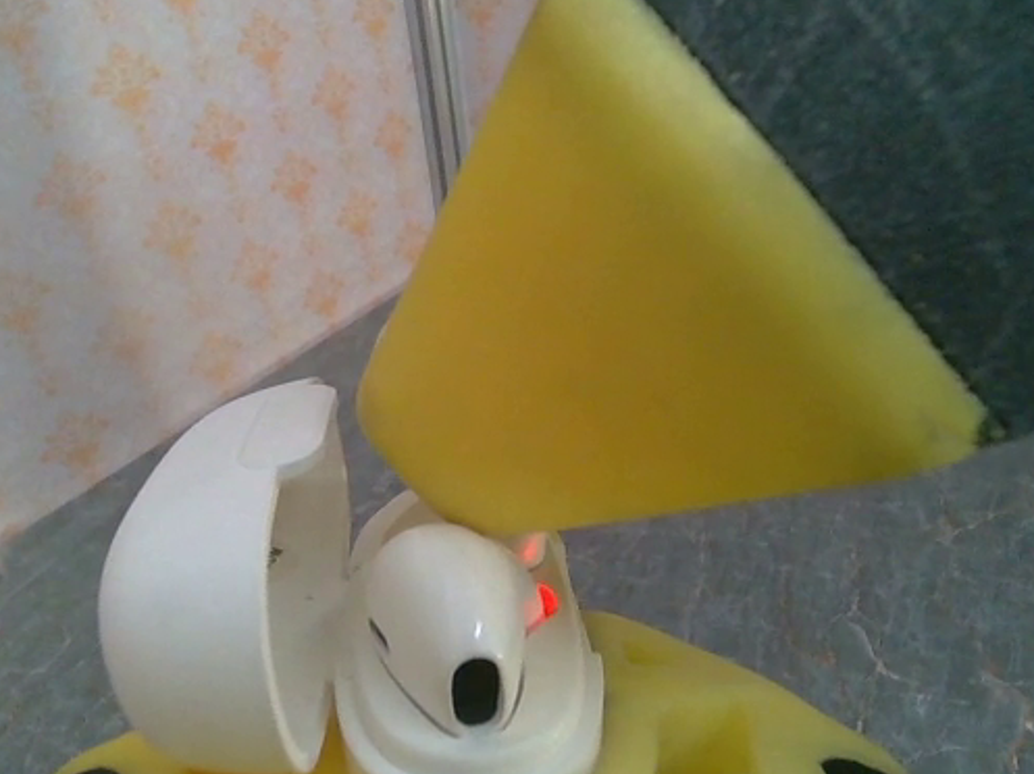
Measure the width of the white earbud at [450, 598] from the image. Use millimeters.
12 millimeters
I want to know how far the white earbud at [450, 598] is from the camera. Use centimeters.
5.8 centimeters
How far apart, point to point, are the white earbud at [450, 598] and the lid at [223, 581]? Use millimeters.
16 millimeters
